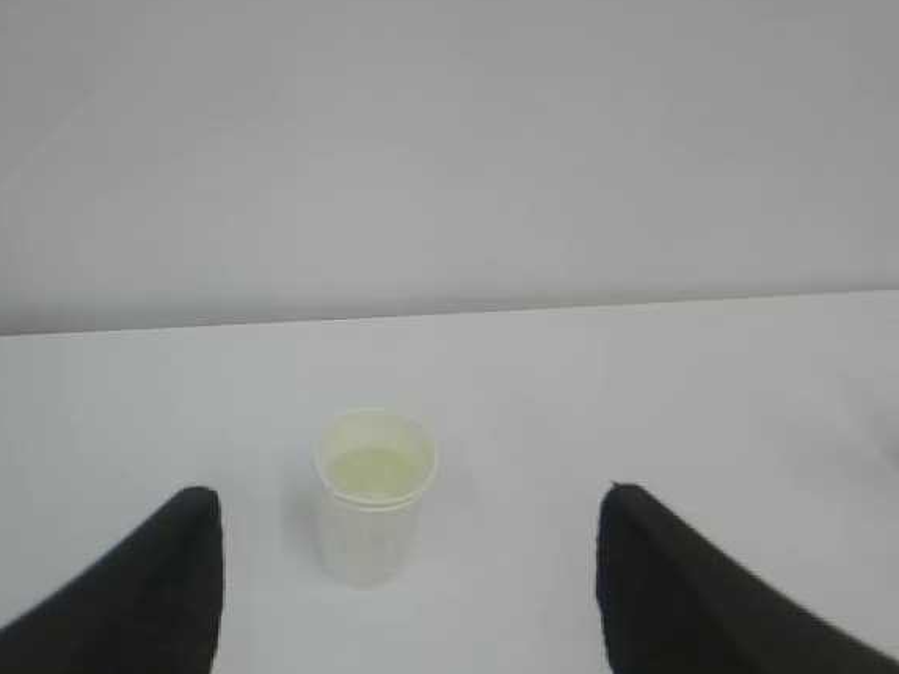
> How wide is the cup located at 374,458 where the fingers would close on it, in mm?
54 millimeters or so.
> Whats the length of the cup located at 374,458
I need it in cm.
It's 10.1 centimeters long.
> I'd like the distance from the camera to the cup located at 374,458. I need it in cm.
Estimated at 46.0 centimeters.
